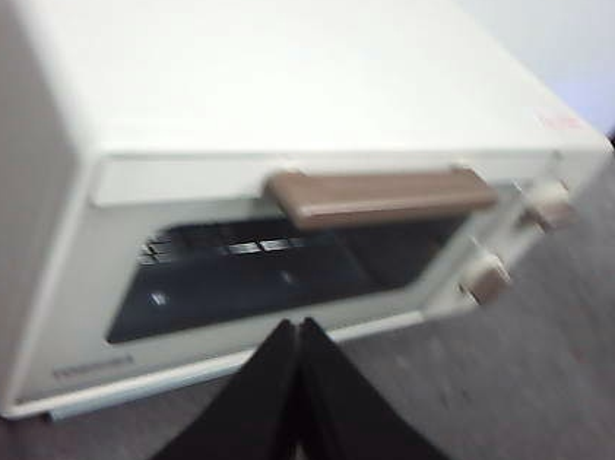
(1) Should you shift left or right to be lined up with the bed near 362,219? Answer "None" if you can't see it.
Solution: None
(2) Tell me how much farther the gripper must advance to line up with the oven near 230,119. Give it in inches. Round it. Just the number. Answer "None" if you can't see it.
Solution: 6
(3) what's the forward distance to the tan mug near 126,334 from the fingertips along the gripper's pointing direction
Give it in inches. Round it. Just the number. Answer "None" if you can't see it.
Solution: None
